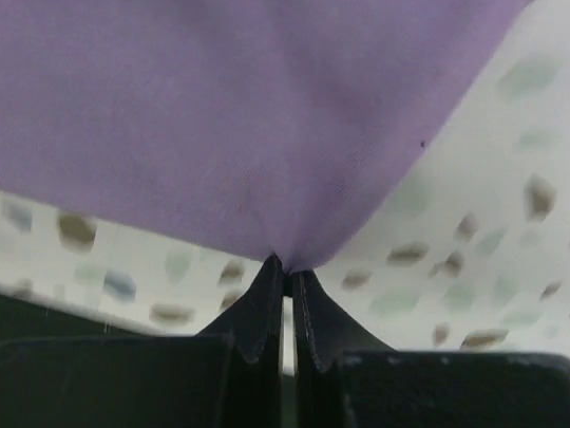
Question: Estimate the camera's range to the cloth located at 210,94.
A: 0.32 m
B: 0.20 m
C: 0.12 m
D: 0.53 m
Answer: C

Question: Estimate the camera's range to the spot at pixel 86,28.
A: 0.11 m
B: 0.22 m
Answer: A

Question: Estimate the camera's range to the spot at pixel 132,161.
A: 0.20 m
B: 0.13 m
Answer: B

